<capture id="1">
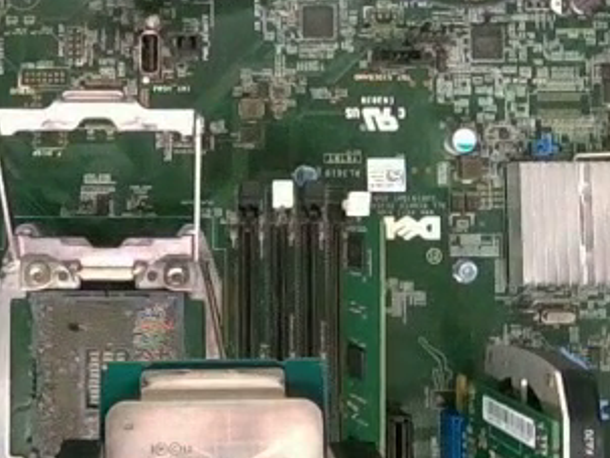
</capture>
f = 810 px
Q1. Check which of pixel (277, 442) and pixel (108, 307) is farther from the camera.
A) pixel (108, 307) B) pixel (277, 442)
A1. A

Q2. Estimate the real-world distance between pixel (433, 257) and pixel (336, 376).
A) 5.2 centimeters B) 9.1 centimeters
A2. A

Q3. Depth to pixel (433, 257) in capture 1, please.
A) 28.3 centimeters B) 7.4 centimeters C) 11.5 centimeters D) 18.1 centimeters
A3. A

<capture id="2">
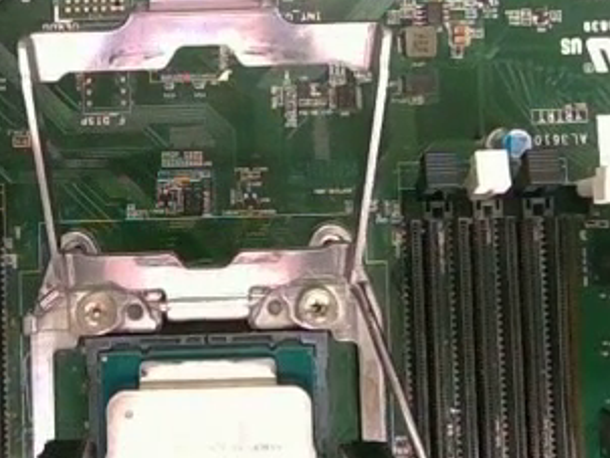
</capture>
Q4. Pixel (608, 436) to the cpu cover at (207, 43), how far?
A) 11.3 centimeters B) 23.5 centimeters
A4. A

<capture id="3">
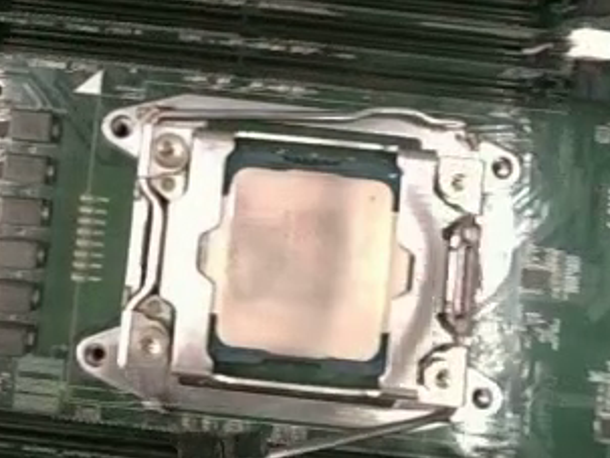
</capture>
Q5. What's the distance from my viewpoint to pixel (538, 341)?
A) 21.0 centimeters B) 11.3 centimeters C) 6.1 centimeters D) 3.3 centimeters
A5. A

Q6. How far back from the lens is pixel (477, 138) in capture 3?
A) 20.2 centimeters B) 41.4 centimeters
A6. A

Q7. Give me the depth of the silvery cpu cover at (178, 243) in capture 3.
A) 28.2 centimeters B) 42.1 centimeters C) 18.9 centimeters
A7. C

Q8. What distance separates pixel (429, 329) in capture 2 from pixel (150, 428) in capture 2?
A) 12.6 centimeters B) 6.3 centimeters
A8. B

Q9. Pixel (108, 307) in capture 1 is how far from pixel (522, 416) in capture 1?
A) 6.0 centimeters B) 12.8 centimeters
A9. B

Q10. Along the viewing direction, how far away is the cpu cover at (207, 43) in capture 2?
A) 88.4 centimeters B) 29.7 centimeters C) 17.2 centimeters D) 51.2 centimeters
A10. C

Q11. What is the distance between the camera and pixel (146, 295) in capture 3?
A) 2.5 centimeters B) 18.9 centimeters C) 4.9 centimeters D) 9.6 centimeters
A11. B

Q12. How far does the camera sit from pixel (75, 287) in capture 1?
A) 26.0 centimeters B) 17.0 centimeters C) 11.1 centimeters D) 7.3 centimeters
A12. A

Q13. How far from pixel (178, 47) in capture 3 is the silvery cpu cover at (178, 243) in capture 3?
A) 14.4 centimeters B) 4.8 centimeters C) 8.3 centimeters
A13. B

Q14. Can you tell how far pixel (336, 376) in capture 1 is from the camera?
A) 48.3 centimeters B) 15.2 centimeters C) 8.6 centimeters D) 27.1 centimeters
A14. D

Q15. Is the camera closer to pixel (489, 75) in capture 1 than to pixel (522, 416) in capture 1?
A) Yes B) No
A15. B

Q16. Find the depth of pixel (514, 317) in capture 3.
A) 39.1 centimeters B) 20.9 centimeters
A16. B

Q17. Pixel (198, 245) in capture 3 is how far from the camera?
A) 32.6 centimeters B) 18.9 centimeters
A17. B

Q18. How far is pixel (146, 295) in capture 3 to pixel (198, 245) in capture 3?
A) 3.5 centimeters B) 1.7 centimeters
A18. B

